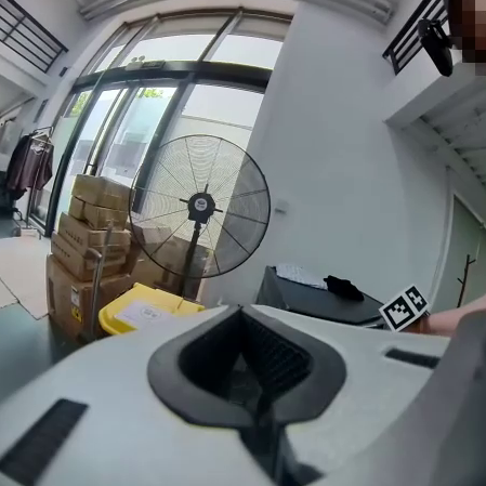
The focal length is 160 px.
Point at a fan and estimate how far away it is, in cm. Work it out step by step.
Location: (199, 213)
Opposite edges: (154, 152), (244, 260)
Apparent size = sqrt((244 - 154)**2 + (260 - 152)**2) = 141 px
Actual size ~ 78.9 cm
Distance from the camera = focal length * actual size / apparent size = 160 * 78.9 / 141 = 89.5 cm
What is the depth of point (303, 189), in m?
1.18
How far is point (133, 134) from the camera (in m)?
1.60
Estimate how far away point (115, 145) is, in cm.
161.0
